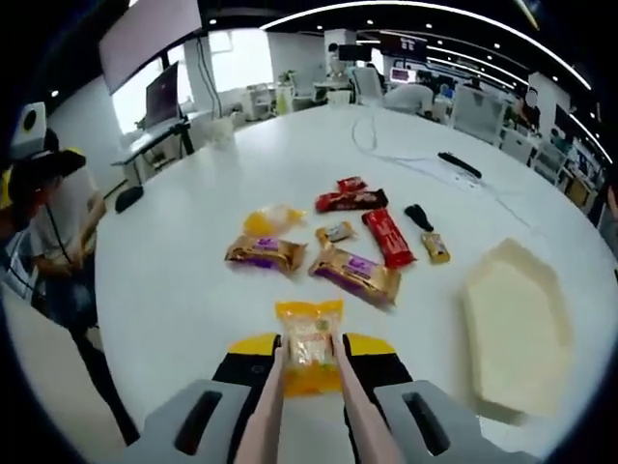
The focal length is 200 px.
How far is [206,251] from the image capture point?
231 mm

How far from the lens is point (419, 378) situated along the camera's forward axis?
0.392ft

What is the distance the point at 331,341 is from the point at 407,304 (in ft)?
0.296

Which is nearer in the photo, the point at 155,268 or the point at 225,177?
the point at 155,268

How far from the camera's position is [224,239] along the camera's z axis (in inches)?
9.60

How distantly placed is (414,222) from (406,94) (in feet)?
6.287

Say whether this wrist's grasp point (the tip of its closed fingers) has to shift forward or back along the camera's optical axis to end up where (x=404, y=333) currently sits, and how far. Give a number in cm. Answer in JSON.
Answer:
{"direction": "forward", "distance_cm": 2.2}

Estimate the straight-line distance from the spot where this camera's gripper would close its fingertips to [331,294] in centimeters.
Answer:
5.7

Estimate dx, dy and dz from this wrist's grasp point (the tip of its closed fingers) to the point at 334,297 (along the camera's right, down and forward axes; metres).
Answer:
(0.009, -0.003, 0.053)

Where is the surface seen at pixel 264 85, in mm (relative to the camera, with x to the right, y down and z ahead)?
(-1078, -3439, 3525)

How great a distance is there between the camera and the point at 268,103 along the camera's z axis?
359.7 cm

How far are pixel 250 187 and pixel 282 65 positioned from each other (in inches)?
228.31

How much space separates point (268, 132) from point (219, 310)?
0.552 meters

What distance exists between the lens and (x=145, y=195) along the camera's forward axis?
376mm

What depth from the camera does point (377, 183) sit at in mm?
310

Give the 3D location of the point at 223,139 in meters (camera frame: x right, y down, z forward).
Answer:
(-0.254, -0.286, 0.497)

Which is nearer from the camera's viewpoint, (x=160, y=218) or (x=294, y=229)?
(x=294, y=229)

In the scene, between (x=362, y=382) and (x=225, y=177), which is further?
(x=225, y=177)

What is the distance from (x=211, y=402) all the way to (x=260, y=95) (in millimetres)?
4923

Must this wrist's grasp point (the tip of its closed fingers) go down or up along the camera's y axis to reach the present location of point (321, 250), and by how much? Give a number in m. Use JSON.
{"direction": "up", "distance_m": 0.043}

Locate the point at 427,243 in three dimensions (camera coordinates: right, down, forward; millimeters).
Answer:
(134, 4, 212)

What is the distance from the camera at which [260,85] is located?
353.0 cm

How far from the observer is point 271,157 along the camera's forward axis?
0.411 m

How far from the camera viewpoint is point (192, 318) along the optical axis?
0.169m

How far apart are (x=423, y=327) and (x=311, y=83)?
3.831m

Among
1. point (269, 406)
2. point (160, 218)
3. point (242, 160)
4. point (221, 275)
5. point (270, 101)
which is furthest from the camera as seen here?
point (270, 101)

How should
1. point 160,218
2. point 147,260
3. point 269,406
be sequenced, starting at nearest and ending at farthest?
point 269,406 < point 147,260 < point 160,218
